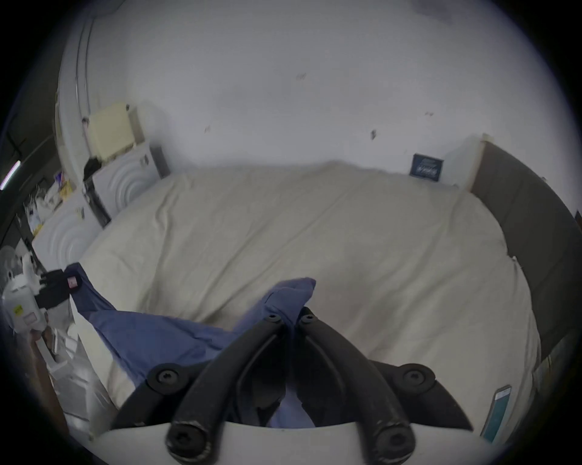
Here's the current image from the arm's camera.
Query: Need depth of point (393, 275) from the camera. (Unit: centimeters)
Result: 33
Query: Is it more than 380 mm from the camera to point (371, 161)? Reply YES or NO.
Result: YES
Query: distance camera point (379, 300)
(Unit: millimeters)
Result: 295
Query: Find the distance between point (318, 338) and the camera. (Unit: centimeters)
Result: 7
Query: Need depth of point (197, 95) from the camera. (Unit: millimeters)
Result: 758
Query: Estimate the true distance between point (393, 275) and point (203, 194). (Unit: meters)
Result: 0.79
